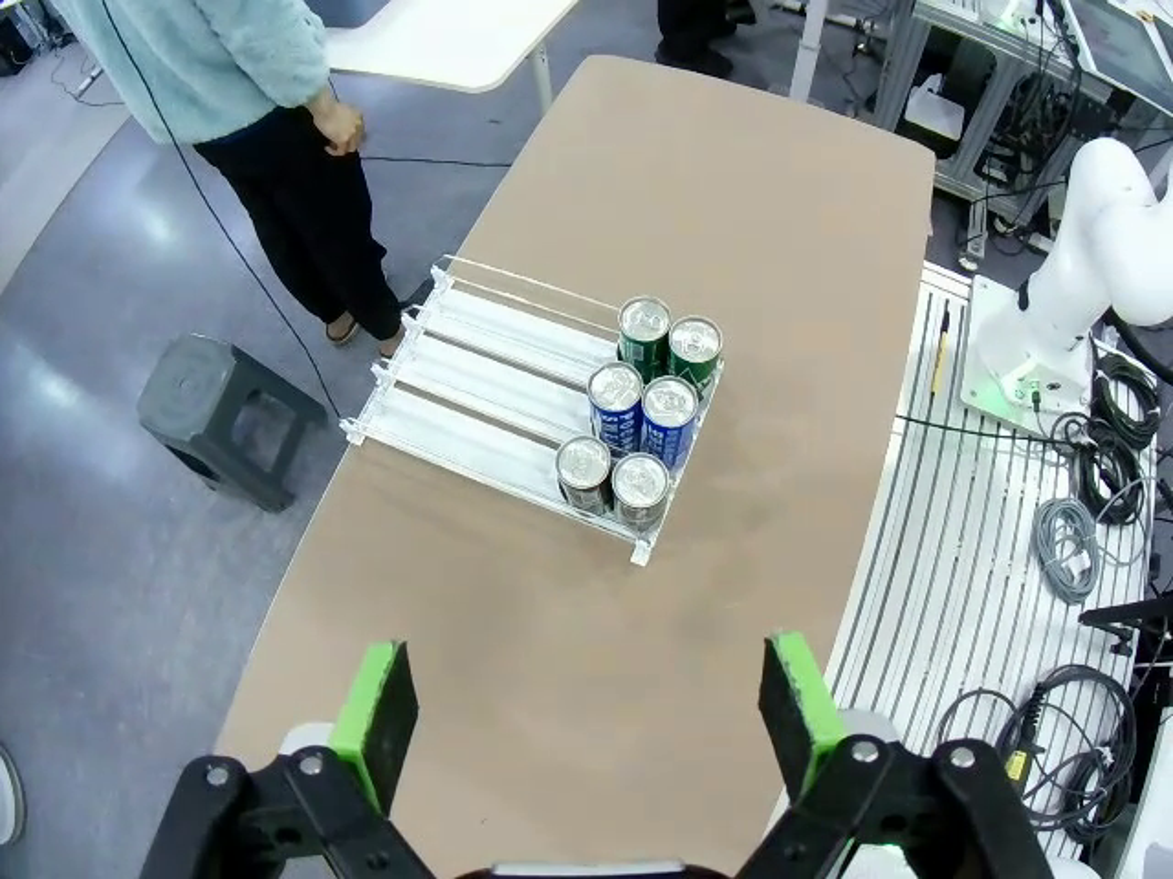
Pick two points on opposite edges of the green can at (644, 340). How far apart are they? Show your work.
Real size: about 4.6 cm
Opposite edges: (620, 340), (668, 340)
Apparent size = 668 - 620 = 48 px
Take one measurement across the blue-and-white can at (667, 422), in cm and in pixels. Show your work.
Real size: about 4.6 cm
Opposite edges: (644, 422), (694, 424)
Apparent size = sqrt((694 - 644)^2 + (424 - 422)^2) = 50 px
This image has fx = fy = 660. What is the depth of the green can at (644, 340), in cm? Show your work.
Distance = focal length * real size / apparent size = 660 * 4.6 / 48 = 63.2 cm
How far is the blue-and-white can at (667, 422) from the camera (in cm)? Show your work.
Distance = focal length * real size / apparent size = 660 * 4.6 / 50 = 60.7 cm
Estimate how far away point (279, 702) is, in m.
0.654
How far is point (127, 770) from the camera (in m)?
1.401
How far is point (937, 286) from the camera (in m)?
0.951
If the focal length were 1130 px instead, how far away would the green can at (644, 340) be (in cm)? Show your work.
Distance = focal length * real size / apparent size = 1130 * 4.6 / 48 = 108.3 cm
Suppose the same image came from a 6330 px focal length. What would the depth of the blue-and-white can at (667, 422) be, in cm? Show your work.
Distance = focal length * real size / apparent size = 6330 * 4.6 / 50 = 582.4 cm
